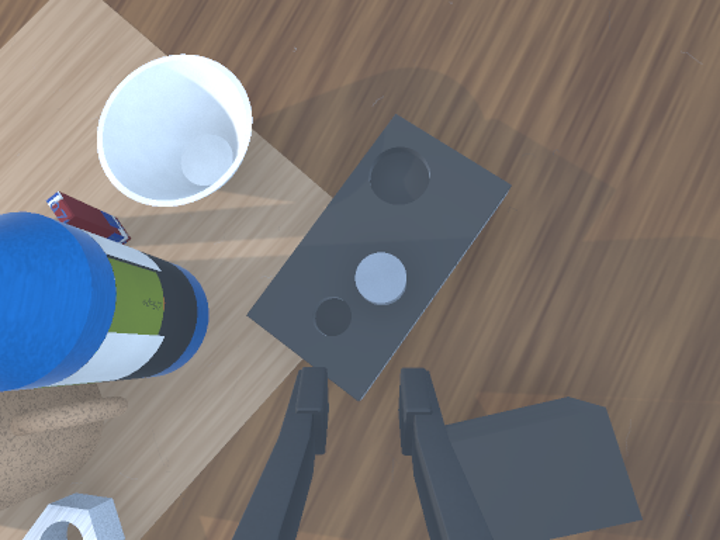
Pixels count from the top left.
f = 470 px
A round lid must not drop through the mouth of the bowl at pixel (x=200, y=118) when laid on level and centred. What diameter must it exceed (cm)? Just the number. 7.8
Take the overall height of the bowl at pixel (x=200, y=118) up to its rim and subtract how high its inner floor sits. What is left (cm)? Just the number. 4.1
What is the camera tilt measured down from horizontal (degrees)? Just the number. 78
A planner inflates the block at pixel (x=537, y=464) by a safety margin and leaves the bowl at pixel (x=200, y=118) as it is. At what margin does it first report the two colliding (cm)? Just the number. 16.2
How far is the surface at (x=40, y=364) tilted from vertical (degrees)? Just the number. 36
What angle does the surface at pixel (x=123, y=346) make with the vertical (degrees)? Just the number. 0
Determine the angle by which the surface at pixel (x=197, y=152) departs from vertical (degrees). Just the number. 90
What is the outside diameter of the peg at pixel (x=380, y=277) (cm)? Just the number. 2.5
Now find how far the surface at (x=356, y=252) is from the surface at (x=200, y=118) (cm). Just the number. 12.6
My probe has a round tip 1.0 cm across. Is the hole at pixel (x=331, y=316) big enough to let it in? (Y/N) Y.
